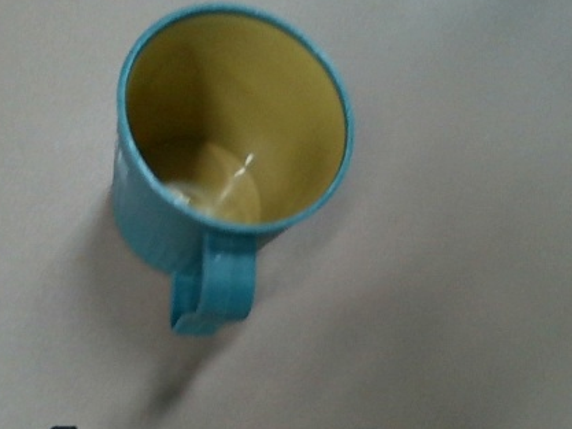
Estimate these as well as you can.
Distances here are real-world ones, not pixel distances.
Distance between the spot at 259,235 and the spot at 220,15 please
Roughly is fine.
8 centimeters
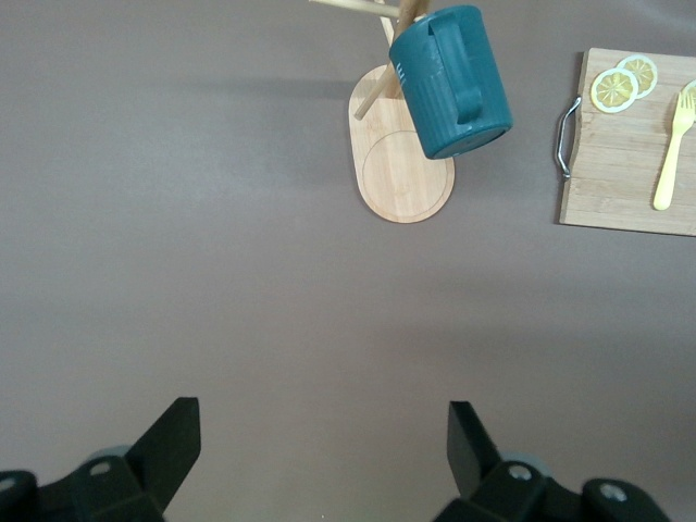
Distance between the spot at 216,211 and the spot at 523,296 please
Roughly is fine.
47 centimeters
